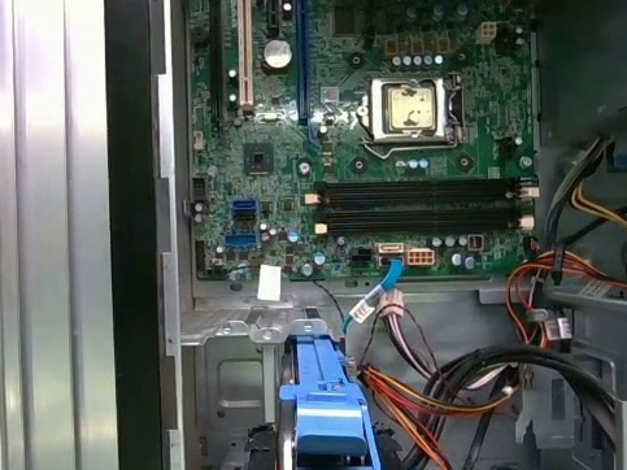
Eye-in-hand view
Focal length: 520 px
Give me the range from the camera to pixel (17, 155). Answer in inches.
15.2 in.
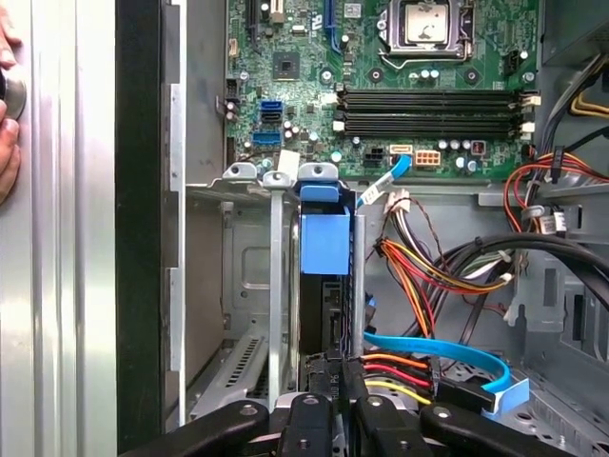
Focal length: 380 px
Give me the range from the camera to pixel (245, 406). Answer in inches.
4.3 in.
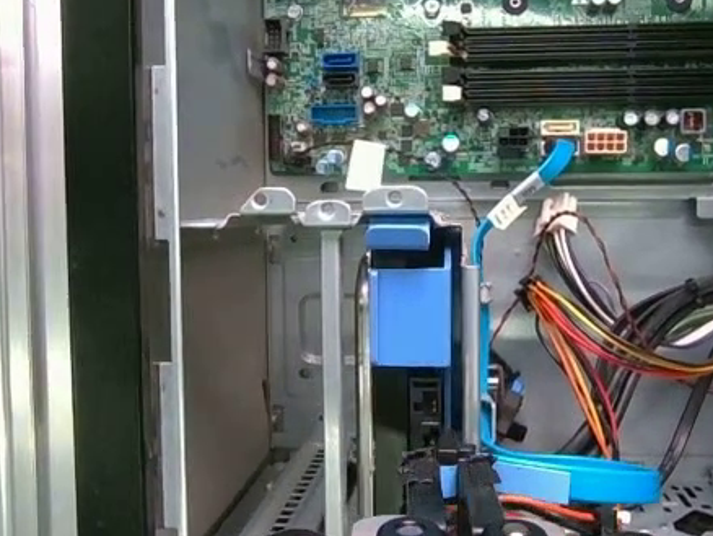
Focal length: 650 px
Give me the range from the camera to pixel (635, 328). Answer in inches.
10.1 in.
